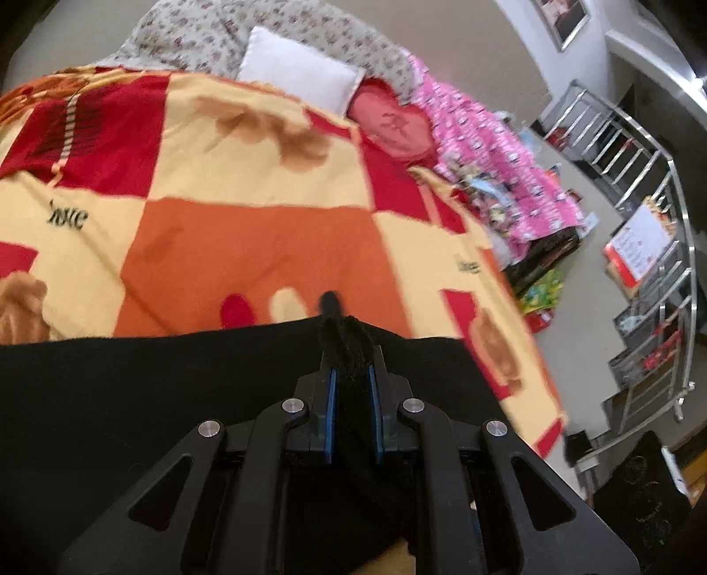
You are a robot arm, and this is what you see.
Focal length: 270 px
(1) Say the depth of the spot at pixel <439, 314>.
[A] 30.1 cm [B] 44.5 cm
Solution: [A] 30.1 cm
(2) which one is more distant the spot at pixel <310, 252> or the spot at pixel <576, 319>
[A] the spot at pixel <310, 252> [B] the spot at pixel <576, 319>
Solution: [B] the spot at pixel <576, 319>
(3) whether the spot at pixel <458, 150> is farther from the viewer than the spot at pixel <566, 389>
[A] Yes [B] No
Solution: [B] No
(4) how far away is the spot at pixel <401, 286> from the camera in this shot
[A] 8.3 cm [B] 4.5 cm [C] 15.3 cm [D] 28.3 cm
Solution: [D] 28.3 cm
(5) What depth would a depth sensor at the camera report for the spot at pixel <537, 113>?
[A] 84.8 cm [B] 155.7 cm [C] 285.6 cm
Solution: [B] 155.7 cm
